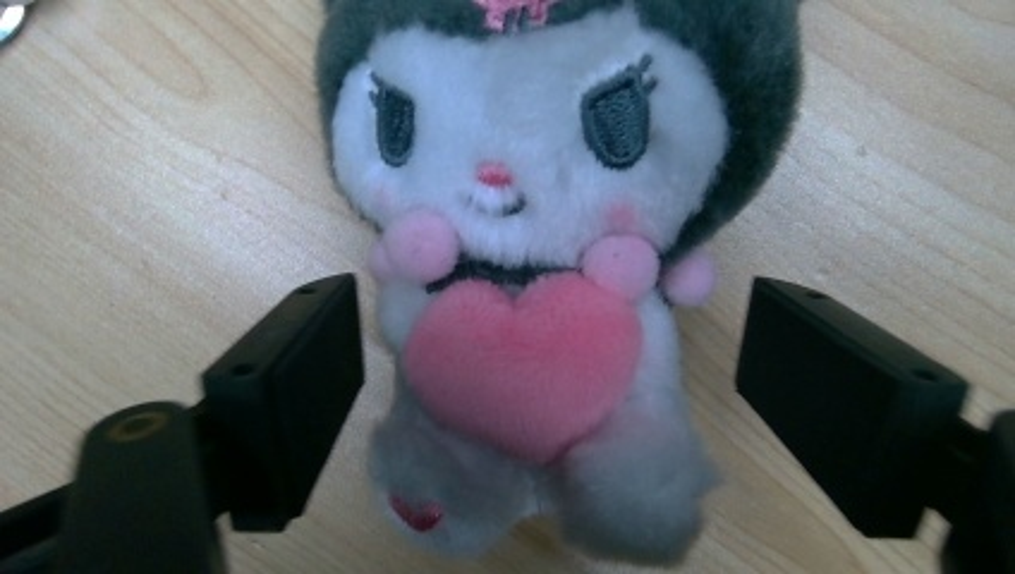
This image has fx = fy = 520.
Q: What distance separates the pink heart from the camera?
A: 0.066 meters.
Q: need width of the pink heart
A: roughly 0.027 meters
